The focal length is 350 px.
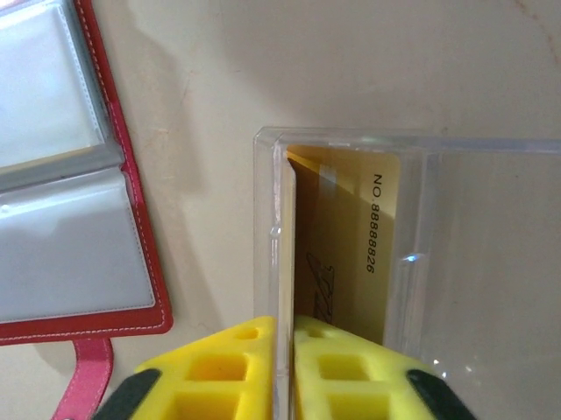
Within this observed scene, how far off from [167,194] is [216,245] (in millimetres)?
29

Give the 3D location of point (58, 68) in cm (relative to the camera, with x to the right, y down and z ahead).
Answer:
(-8.3, -5.3, 12.8)

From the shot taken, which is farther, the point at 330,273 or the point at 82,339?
the point at 82,339

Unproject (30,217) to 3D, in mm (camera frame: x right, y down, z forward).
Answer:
(-111, 3, 152)

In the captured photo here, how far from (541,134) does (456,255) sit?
48 millimetres

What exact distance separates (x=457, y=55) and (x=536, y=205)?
5.7 centimetres

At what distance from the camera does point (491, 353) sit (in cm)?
12.9

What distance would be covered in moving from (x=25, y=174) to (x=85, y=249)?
0.040m

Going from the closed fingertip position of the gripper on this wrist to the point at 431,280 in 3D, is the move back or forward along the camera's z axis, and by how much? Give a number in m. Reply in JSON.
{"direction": "forward", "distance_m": 0.034}

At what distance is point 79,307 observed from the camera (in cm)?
15.6

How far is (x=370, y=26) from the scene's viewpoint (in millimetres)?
113

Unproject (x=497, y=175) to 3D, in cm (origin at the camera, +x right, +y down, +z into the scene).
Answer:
(7.4, -1.2, 11.5)

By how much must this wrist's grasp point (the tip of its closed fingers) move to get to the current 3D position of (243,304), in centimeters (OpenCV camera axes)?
(-1.6, 0.6, 5.2)

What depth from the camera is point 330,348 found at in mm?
72

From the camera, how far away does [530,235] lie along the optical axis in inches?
4.61

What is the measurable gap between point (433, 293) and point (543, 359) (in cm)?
4.6

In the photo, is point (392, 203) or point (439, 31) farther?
point (439, 31)

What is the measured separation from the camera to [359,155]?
0.091m

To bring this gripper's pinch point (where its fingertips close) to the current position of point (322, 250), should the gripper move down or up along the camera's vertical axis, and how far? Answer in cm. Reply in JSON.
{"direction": "up", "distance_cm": 2.1}

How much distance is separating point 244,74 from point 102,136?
0.197ft

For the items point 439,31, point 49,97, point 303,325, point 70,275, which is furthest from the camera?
point 70,275

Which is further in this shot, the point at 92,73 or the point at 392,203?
the point at 92,73

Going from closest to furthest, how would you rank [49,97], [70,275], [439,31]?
[439,31], [49,97], [70,275]

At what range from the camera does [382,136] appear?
119 mm

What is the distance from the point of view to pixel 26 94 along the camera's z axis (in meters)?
0.133

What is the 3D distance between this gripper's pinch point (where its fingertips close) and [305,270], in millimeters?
22

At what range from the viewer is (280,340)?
80 mm
